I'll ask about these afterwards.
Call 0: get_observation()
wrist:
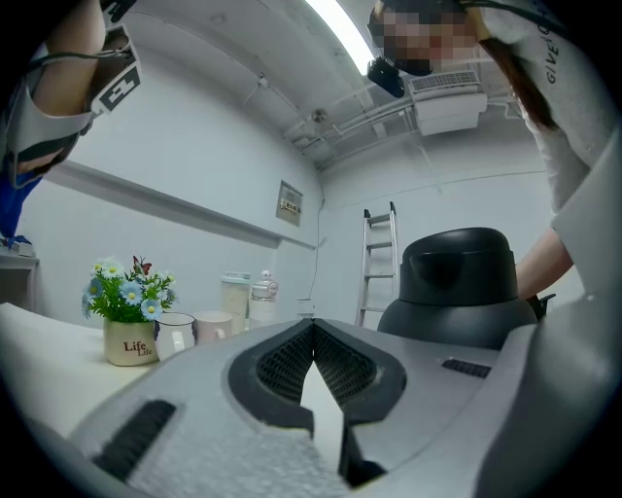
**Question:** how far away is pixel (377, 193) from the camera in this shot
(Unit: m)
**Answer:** around 2.01 m

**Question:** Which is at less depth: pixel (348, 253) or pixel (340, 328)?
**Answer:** pixel (340, 328)

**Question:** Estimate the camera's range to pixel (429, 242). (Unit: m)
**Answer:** around 0.09 m

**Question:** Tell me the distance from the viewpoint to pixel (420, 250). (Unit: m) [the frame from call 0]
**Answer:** around 0.09 m

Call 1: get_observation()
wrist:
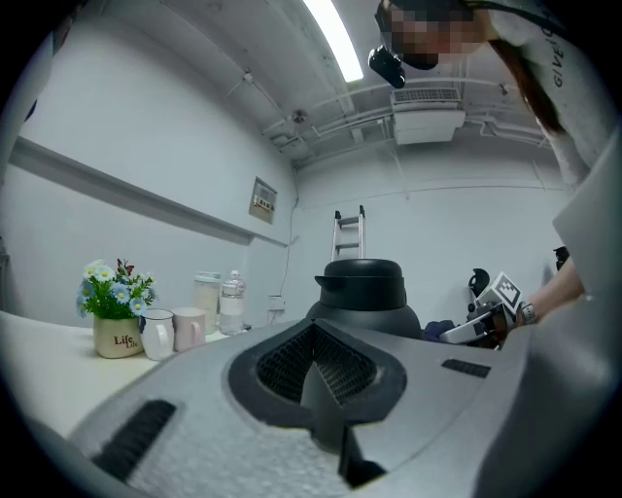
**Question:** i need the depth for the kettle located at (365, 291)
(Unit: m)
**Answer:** around 0.12 m

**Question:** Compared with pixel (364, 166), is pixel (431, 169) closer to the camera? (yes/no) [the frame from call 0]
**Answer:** yes

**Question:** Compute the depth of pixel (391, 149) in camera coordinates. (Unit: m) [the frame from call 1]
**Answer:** around 1.98 m

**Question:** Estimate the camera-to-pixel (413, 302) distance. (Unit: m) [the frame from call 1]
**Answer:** around 1.51 m

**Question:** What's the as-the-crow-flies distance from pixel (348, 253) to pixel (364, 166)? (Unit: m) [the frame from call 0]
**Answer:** around 1.51 m

